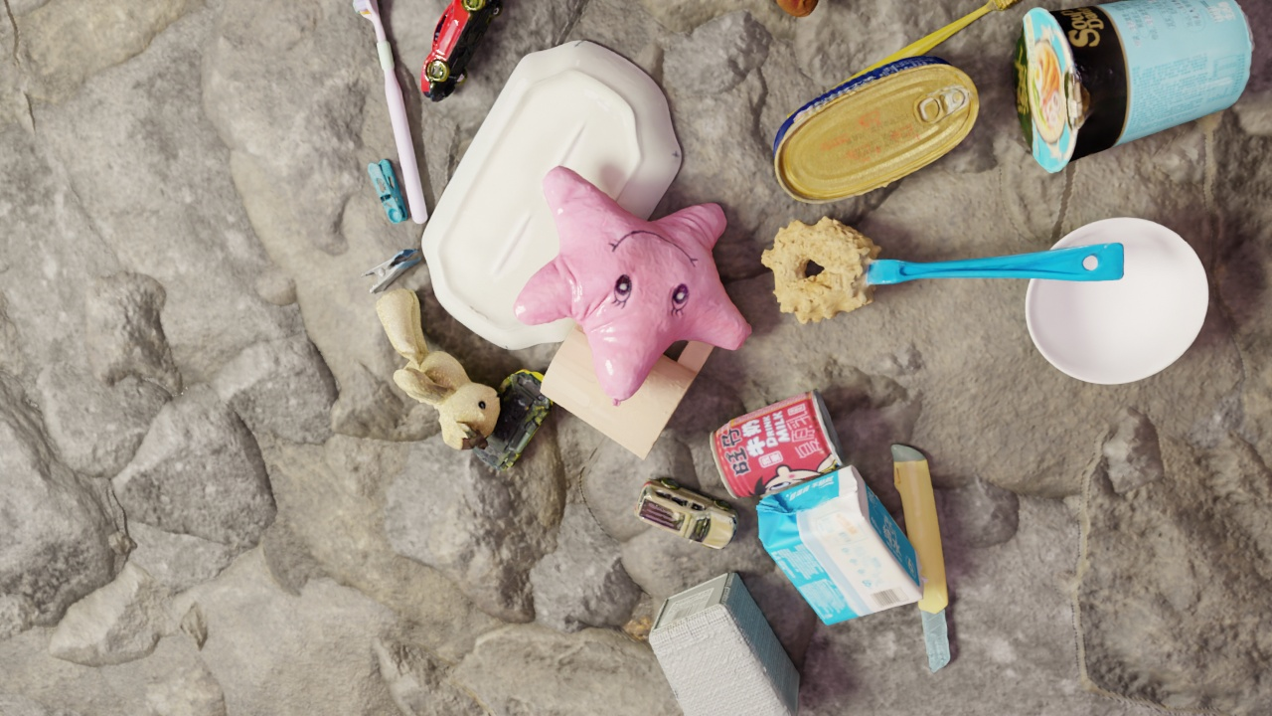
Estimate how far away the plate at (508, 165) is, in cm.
75.2
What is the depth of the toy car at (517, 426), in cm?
80.5
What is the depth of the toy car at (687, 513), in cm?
79.2
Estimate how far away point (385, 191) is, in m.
0.777
